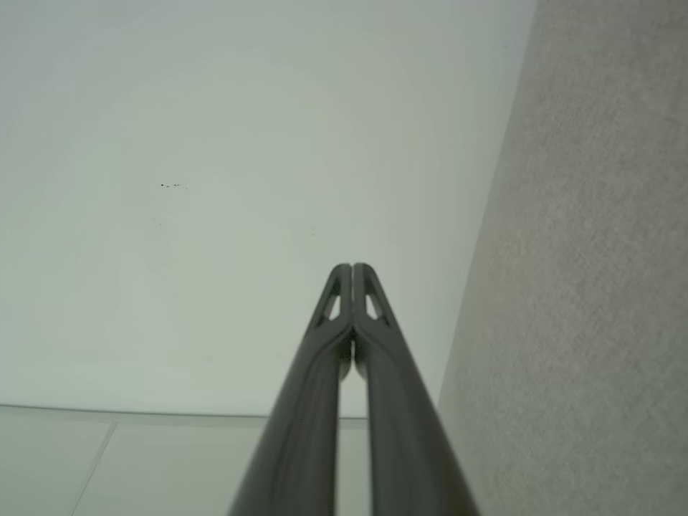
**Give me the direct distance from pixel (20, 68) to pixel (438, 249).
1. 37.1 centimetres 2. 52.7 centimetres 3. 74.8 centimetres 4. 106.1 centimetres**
3

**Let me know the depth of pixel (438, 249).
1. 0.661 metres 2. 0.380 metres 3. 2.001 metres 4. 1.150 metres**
1

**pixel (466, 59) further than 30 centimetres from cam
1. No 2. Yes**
2

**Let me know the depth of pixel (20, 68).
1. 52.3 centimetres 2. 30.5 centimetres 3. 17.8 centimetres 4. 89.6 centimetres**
1

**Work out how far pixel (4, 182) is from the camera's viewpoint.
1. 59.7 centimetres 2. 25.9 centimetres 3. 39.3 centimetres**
1

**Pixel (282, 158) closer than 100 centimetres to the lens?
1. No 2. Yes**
2

